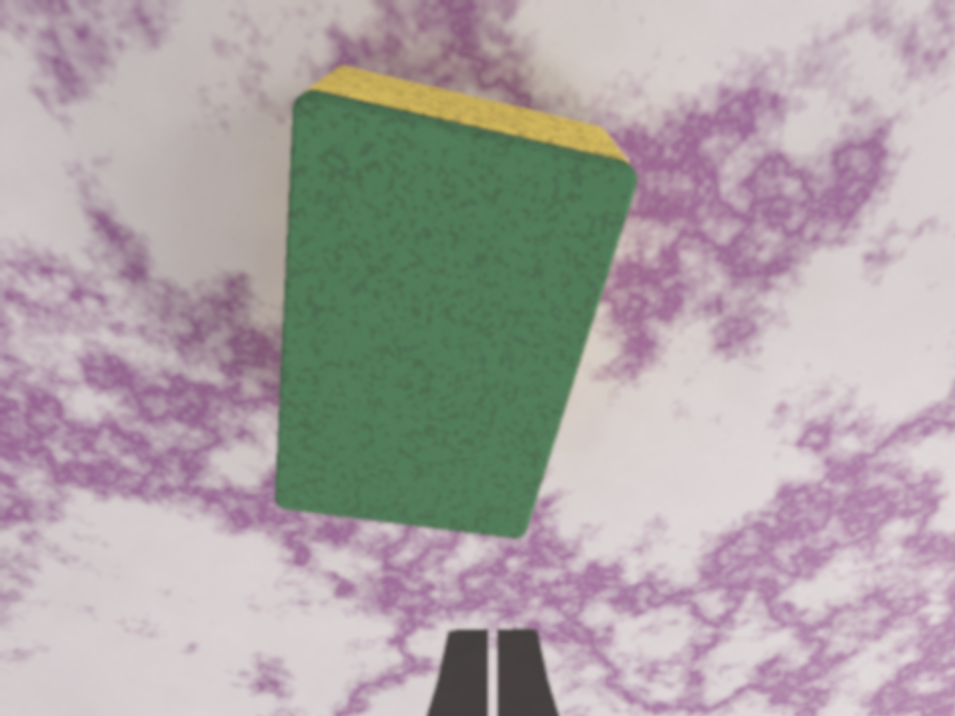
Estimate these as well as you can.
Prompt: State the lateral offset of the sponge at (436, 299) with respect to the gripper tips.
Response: left: 1.1 cm

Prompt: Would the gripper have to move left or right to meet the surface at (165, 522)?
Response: left

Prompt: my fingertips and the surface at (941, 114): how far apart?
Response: 16.5 cm

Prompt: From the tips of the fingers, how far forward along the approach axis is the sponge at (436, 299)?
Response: 7.2 cm

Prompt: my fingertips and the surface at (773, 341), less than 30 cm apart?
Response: yes

